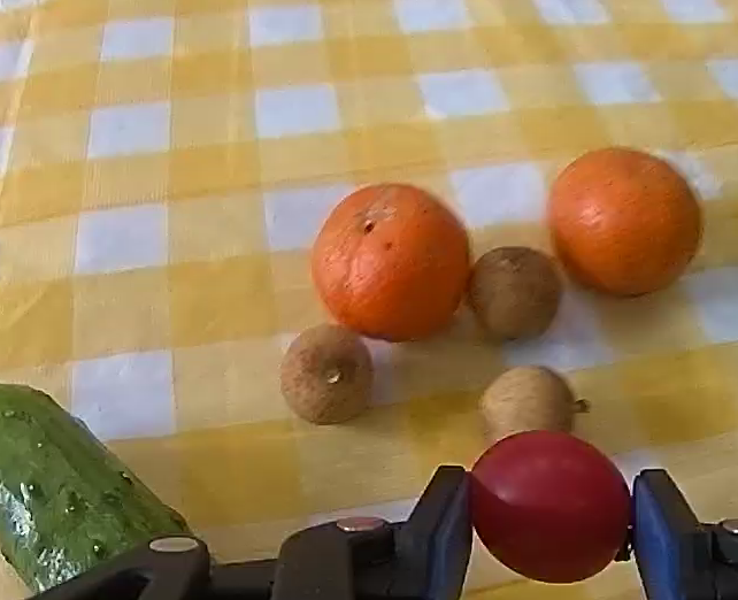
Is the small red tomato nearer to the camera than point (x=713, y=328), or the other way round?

the small red tomato

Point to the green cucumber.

(x=41, y=486)

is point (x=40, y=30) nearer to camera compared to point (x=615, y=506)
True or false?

false

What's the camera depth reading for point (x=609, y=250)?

23.7 cm

